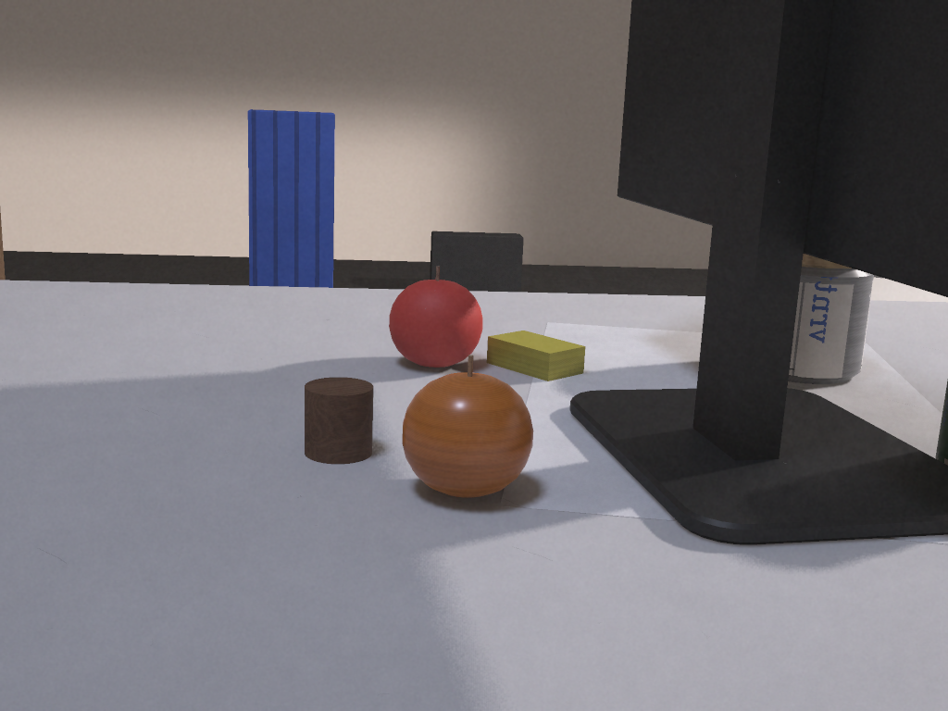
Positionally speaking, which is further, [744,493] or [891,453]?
[891,453]

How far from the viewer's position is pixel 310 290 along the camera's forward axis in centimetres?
101.7

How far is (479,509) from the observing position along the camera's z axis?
0.50 m

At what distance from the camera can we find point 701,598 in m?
0.42

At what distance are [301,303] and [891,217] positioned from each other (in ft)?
1.97

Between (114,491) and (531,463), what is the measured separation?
0.695ft

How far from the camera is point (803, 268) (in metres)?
0.73

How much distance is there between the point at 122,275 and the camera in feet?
14.50

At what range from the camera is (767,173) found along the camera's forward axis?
0.52 meters

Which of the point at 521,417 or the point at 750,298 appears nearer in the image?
the point at 521,417

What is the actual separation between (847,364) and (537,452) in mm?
287

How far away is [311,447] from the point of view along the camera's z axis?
0.55 m

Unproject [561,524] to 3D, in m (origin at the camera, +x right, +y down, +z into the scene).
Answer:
(0.040, 0.078, 0.485)

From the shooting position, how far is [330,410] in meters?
0.54

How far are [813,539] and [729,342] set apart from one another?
0.12m

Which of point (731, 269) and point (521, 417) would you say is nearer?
point (521, 417)

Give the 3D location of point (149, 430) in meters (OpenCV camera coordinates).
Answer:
(-0.182, 0.042, 0.590)

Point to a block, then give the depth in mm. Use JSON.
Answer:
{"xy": [536, 355], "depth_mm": 731}
